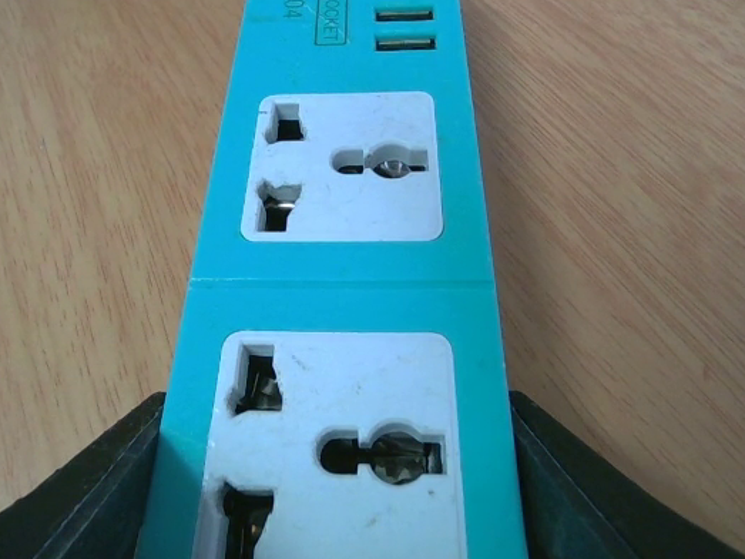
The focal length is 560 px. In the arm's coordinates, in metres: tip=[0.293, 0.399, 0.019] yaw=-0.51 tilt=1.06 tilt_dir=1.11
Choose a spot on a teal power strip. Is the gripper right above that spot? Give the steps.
Teal power strip: at (336, 428)
Going straight down, the gripper lands at: (334, 424)
Offset right in the picture ≈ 0.002 m
Offset up in the picture ≈ -0.006 m
Picture right, in the arm's axes = (cos(yaw), sin(yaw)) = (cos(-0.51), sin(-0.51)) = (0.873, -0.488)
Picture up, in the arm's axes = (-sin(yaw), cos(yaw)) = (0.488, 0.873)
Move = offset right × picture right + offset up × picture up = 0.002 × (0.873, -0.488) + (-0.006) × (0.488, 0.873) = (-0.001, -0.006) m
Target = tip + move = (0.293, 0.399) + (-0.001, -0.006) = (0.292, 0.393) m
Length of the move = √((-0.001)² + (-0.006)²) = 0.006 m
Lined up (within 0.02 m)? 0.006 < 0.02, so yes
